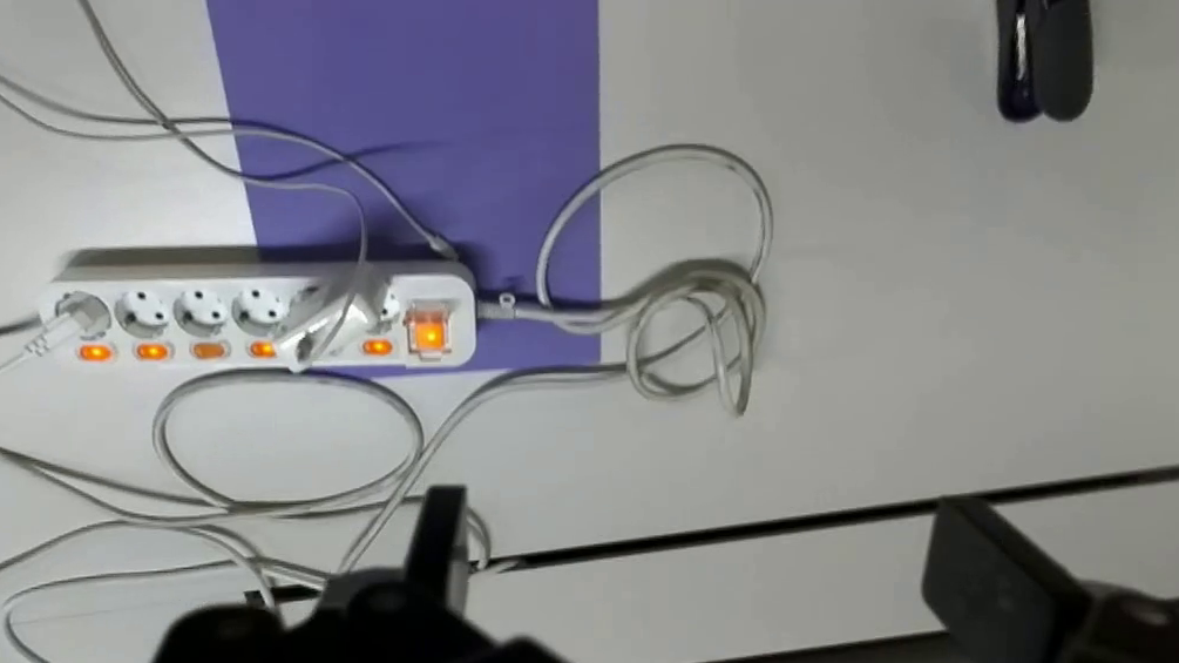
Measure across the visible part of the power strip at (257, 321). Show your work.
True size ≈ 7.7 cm
Opposite edges: (257, 263), (258, 365)
Size in the image = √((258 − 257)² + (365 − 263)²) = 102 px
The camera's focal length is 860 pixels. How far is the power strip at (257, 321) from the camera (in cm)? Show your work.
Depth = focal length × true size / size in the image = 860 × 7.7 / 102 = 64.9 cm
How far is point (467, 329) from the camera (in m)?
0.643
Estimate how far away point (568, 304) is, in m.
0.684
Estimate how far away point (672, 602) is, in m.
0.853
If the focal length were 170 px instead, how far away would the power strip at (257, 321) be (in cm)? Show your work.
Depth = focal length × true size / size in the image = 170 × 7.7 / 102 = 12.8 cm
